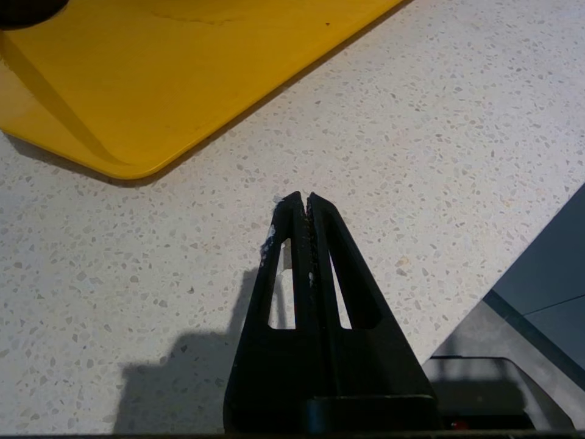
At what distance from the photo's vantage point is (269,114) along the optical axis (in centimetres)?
25.3

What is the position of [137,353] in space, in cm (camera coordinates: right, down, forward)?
(-7.5, 6.4, 18.7)

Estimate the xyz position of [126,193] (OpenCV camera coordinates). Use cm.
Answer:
(-9.5, -1.5, 22.3)

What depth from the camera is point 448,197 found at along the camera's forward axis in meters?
0.23

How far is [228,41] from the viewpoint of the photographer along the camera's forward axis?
27.5cm

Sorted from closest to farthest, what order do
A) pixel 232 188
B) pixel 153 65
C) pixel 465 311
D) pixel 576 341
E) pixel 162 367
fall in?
pixel 162 367 → pixel 465 311 → pixel 232 188 → pixel 153 65 → pixel 576 341

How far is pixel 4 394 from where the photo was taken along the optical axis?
0.17 meters

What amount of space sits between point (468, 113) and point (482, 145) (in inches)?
1.00

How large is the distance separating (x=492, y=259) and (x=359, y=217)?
74mm

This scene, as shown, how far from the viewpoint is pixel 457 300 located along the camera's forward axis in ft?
0.69

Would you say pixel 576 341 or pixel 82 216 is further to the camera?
pixel 576 341

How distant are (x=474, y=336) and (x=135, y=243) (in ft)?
3.44

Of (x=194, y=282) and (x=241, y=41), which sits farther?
(x=241, y=41)

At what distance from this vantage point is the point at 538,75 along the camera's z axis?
0.28 meters

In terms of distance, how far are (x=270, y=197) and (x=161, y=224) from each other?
63 mm

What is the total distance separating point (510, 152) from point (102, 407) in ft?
0.87

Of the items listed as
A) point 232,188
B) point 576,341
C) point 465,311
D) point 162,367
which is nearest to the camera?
point 162,367

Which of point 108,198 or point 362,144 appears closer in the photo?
point 108,198

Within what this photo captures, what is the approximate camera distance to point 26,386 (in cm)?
17.7

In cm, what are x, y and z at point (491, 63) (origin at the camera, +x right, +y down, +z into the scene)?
(13.7, -10.8, 28.4)

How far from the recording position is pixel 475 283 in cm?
21.4

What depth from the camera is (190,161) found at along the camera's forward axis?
0.23m

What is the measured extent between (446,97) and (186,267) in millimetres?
198
